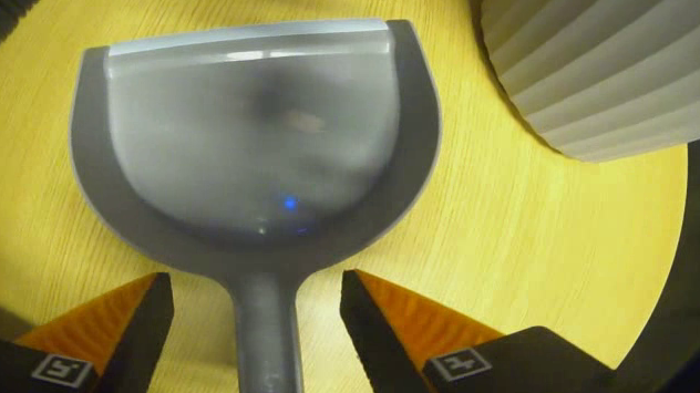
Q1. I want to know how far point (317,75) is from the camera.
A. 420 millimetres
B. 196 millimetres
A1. B. 196 millimetres

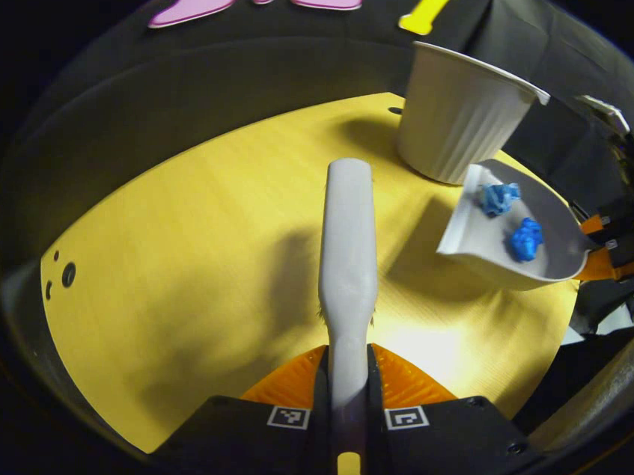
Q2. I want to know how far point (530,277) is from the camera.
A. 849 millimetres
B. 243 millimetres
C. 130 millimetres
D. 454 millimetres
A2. C. 130 millimetres

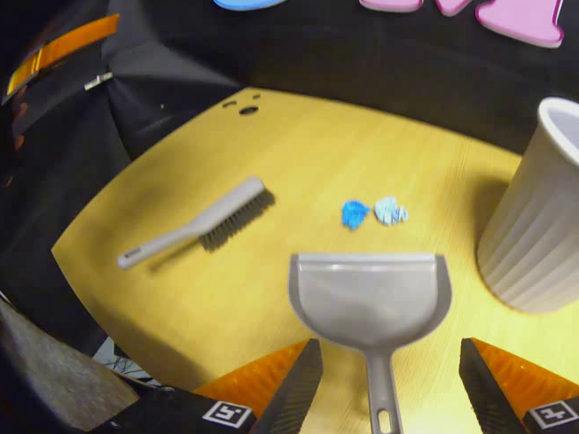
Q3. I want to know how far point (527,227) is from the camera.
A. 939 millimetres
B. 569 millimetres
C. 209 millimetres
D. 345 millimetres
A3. C. 209 millimetres

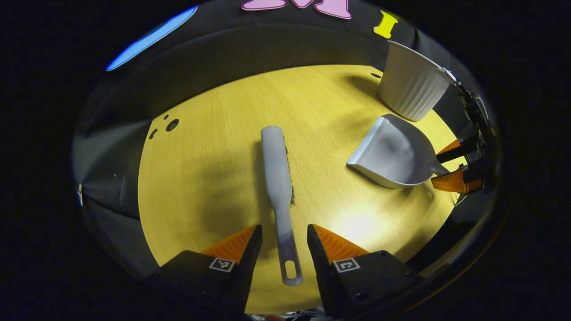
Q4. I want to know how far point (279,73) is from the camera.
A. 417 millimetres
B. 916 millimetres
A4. A. 417 millimetres

